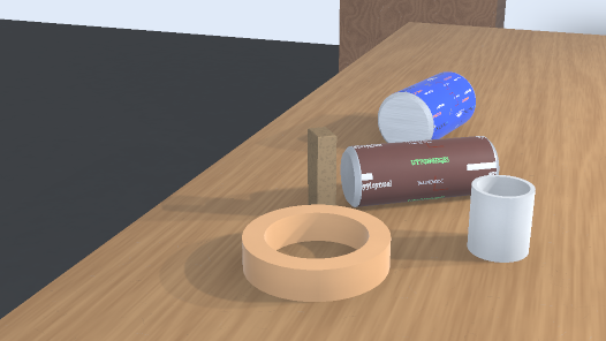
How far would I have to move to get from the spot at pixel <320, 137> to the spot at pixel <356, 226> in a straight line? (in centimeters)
8.1

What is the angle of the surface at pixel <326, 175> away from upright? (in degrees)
0

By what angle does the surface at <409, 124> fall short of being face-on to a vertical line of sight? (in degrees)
90

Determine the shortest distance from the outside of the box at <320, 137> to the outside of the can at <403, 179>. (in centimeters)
1.6

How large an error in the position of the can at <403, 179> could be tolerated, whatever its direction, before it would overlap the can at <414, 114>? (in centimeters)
6.9

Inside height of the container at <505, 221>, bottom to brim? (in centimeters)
4.8

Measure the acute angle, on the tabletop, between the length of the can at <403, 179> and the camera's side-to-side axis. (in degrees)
13

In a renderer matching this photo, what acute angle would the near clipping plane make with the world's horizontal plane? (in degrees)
69

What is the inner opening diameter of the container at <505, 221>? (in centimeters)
4.0

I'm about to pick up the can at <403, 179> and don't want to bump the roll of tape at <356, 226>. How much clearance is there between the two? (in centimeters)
3.6

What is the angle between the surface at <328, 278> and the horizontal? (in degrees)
90

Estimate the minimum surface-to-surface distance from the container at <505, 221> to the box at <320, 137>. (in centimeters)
11.5

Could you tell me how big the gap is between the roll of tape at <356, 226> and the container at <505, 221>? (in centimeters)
6.5

